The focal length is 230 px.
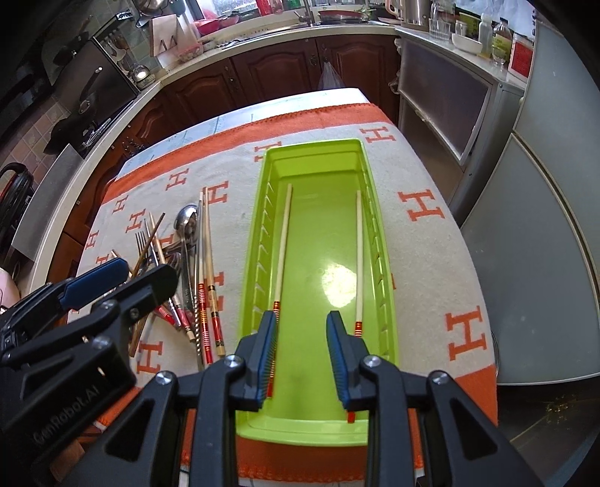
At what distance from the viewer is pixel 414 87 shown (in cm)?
65.4

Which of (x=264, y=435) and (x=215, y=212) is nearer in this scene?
(x=264, y=435)

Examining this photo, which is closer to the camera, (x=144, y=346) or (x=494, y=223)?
(x=144, y=346)

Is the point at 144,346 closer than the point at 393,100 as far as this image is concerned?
Yes

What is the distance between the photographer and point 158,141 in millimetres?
739

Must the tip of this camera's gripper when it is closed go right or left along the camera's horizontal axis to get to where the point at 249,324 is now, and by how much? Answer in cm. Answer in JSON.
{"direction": "left", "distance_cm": 4.2}

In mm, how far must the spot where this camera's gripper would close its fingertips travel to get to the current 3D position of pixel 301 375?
86

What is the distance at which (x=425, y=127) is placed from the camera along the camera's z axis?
0.719 meters

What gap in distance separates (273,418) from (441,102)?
906mm

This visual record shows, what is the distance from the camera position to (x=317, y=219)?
25.2cm

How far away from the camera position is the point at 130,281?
8.7 centimetres

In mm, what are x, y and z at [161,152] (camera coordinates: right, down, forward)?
(-336, -255, 437)

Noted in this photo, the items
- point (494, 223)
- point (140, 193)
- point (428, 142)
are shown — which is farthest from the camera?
point (428, 142)

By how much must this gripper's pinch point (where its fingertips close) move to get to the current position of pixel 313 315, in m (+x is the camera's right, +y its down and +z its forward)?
(0.011, 0.017, 0.077)

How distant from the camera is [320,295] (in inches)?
8.40

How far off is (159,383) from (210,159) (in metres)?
0.384

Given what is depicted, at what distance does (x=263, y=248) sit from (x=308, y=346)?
10.1 centimetres

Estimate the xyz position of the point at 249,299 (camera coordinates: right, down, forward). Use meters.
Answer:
(-0.042, 0.034, 0.184)

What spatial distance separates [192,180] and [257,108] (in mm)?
239

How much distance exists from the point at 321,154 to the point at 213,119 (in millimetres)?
370

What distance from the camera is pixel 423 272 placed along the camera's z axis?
20.3cm

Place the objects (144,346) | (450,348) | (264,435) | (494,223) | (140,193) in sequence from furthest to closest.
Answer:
(494,223) → (140,193) → (144,346) → (450,348) → (264,435)

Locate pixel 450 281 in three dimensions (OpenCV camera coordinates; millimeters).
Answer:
(150, 24, 193)

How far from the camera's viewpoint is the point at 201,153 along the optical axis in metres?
0.375

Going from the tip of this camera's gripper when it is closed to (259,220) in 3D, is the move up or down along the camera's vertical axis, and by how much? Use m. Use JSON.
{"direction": "up", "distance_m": 0.074}

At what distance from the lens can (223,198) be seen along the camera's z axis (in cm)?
30.0

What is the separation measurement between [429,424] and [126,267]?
0.629 ft
